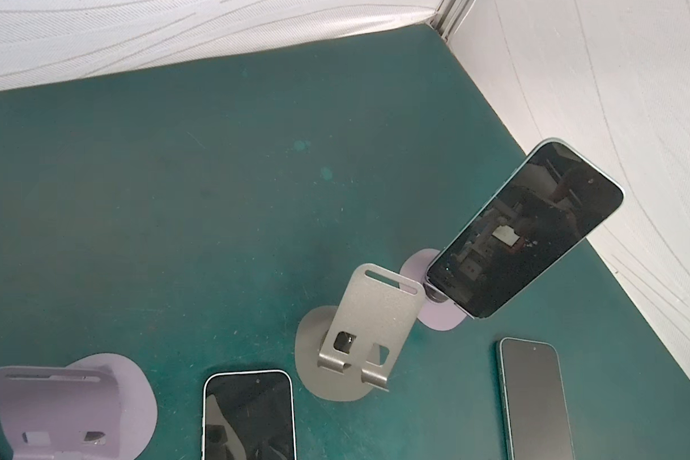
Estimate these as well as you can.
Input: Planning a pinch grasp on the dark phone seen at (557,197): how wide is it?
Output: About 6.7 centimeters
Input: What depth would a depth sensor at the camera report for the dark phone seen at (557,197)?
Output: About 27.7 centimeters
